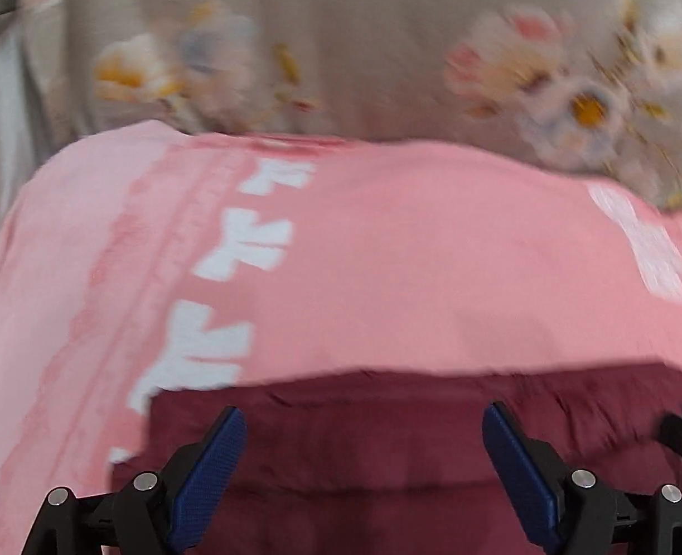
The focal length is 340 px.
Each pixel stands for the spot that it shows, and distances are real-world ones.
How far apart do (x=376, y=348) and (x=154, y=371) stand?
0.613ft

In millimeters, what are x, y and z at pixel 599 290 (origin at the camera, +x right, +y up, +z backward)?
(303, -6, -325)

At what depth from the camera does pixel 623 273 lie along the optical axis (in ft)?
1.127

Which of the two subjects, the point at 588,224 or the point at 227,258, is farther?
the point at 588,224

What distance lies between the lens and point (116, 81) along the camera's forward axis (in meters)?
0.399

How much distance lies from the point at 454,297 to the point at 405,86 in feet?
1.031

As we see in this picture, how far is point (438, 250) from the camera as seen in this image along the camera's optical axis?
0.368 m

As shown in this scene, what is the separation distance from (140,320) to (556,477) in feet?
1.102

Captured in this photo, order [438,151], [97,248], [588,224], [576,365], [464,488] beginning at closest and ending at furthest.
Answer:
[464,488], [576,365], [97,248], [588,224], [438,151]

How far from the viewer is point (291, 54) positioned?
0.406m

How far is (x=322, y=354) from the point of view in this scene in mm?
271

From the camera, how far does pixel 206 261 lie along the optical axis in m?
0.347

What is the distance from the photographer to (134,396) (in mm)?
230

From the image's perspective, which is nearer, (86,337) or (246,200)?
(86,337)

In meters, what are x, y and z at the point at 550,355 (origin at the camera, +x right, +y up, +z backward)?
(0.191, -0.067, -0.268)

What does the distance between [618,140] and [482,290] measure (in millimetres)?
457

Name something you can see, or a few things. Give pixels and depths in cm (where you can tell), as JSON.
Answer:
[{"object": "pink blanket", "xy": [420, 279], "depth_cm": 33.9}, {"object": "dark maroon garment", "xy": [392, 502]}]

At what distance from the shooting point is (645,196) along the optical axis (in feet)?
1.641
